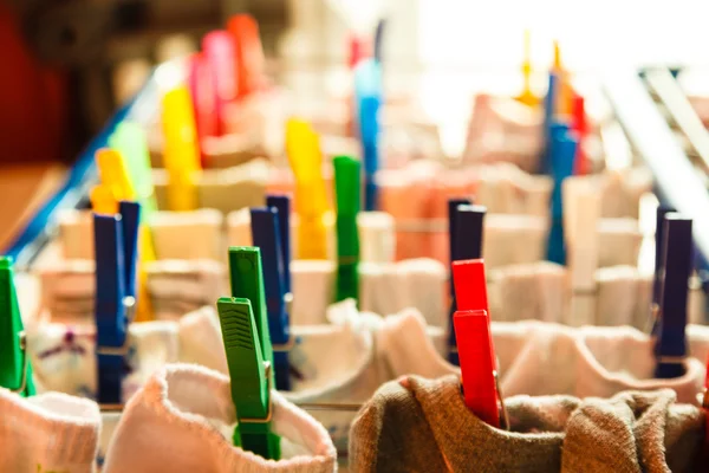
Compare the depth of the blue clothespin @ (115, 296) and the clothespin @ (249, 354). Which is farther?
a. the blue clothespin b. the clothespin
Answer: a
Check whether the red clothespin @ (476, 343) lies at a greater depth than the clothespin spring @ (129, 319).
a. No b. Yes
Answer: a
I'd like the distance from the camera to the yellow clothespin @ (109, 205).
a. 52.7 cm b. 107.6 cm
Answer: a
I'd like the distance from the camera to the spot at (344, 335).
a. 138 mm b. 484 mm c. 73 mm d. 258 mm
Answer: b
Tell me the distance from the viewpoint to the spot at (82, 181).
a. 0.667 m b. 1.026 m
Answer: a
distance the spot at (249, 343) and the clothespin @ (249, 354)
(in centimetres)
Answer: 0.4 cm
